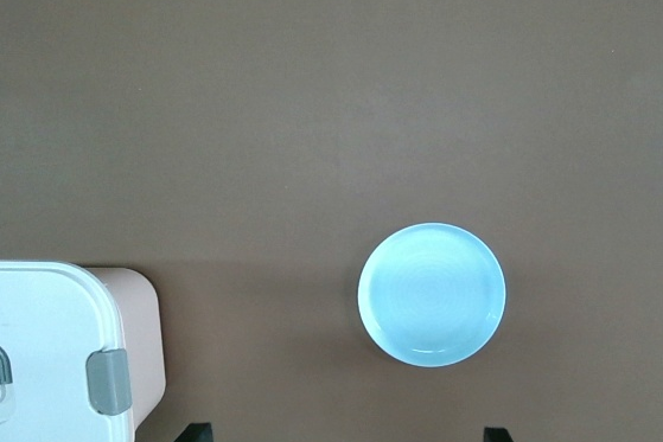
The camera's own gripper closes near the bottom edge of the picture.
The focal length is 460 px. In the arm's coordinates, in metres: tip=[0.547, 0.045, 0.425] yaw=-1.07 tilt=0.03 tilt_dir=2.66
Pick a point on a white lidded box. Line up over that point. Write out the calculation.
White lidded box: pixel (48, 363)
Spot straight below the gripper: (378, 273)
Error right in the picture ≈ -0.323 m
Error up in the picture ≈ -0.066 m
Picture right, in the arm's axes = (cos(yaw), sin(yaw)) = (cos(-1.07), sin(-1.07)) = (0.480, -0.877)
Picture up, in the arm's axes = (-sin(yaw), cos(yaw)) = (0.877, 0.480)
Move = error right × picture right + error up × picture up = -0.323 × (0.480, -0.877) + (-0.066) × (0.877, 0.480) = (-0.213, 0.252) m
Target = tip + move = (0.547, 0.045) + (-0.213, 0.252) = (0.334, 0.297) m
Distance to move = √((-0.213)² + 0.252²) = 0.330 m
Already lined up (within 0.02 m)? 0.330 ≥ 0.02, so no
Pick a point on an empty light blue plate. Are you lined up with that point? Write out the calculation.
Empty light blue plate: pixel (434, 296)
Spot straight below the gripper: (378, 273)
Error right in the picture ≈ 0.071 m
Error up in the picture ≈ -0.031 m
Picture right, in the arm's axes = (cos(yaw), sin(yaw)) = (cos(-1.07), sin(-1.07)) = (0.480, -0.877)
Picture up, in the arm's axes = (-sin(yaw), cos(yaw)) = (0.877, 0.480)
Move = error right × picture right + error up × picture up = 0.071 × (0.480, -0.877) + (-0.031) × (0.877, 0.480) = (0.007, -0.077) m
Target = tip + move = (0.547, 0.045) + (0.007, -0.077) = (0.554, -0.032) m
Distance to move = √(0.007² + (-0.077)²) = 0.077 m
Lined up (within 0.02 m)? 0.077 ≥ 0.02, so no
